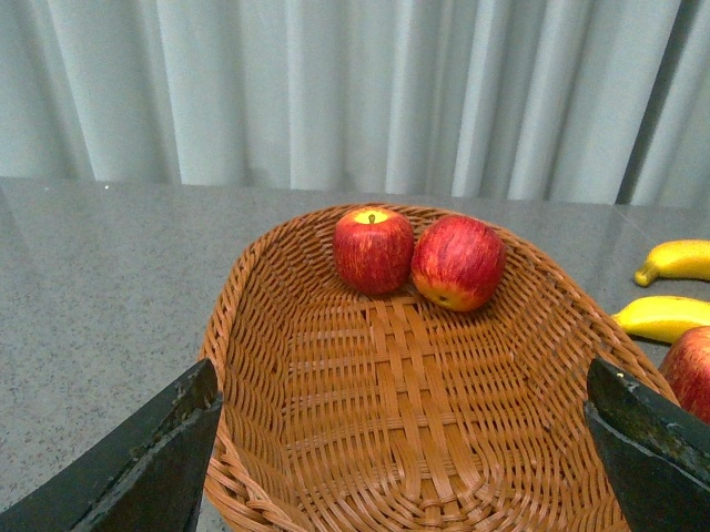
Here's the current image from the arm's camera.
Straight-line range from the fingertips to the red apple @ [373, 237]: 24.2 centimetres.
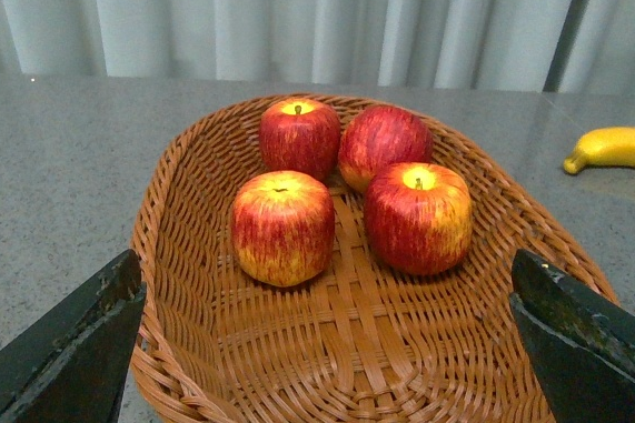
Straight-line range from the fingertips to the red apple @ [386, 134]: 23.2 centimetres.
